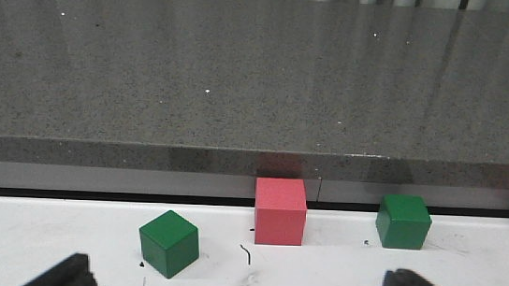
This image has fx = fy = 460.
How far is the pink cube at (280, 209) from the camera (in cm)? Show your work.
Actual span ≈ 8.2 cm
Opposite edges: (279, 244), (281, 179)
Span in the image = √((281 - 279)² + (244 - 179)²) = 65 px
Distance from the camera = focal length · actual span / span in the image = 460 · 8.2 / 65 = 58.0 cm
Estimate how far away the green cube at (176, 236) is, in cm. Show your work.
Actual span ≈ 6.9 cm
Opposite edges: (146, 259), (193, 225)
Span in the image = √((193 - 146)² + (259 - 225)²) = 58 px
Distance from the camera = focal length · actual span / span in the image = 460 · 6.9 / 58 = 54.7 cm
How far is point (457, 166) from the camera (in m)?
0.576
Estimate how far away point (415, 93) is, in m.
0.709
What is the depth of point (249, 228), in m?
0.595
